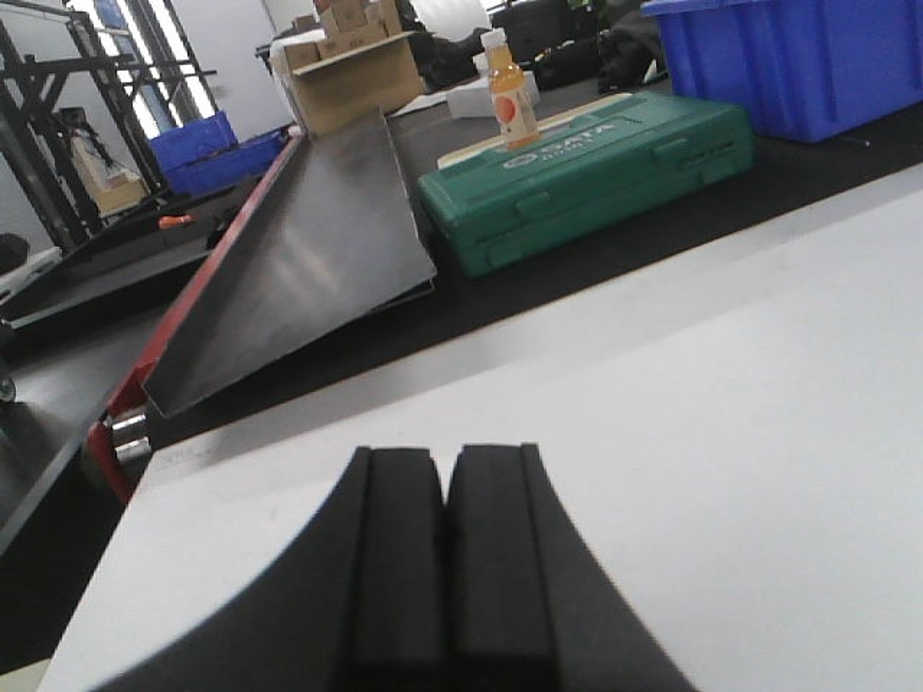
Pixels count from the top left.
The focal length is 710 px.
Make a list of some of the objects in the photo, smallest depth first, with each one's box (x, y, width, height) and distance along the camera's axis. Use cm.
- blue plastic bin: [642, 0, 281, 143], 74.1 cm
- green plastic toolbox: [420, 94, 333, 183], 74.2 cm
- orange juice bottle: [482, 29, 57, 121], 116.6 cm
- cardboard box: [290, 33, 133, 104], 254.3 cm
- cardboard box: [284, 42, 36, 29], 254.3 cm
- cardboard box: [316, 22, 71, 37], 256.0 cm

